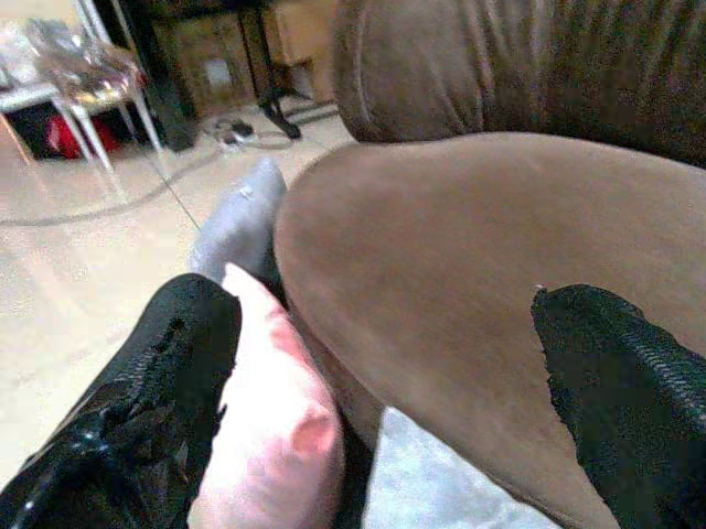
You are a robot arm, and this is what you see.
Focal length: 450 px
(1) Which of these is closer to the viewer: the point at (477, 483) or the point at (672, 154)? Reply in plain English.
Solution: Looks like the point at (477, 483).
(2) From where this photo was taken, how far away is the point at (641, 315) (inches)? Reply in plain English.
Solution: 3.1 inches.
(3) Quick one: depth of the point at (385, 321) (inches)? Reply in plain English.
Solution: It's roughly 15.4 inches from the lens.
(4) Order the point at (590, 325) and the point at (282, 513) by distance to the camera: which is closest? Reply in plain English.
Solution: Closer: the point at (590, 325)
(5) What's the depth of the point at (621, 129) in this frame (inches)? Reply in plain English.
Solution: The camera is 23.7 inches from the point at (621, 129).
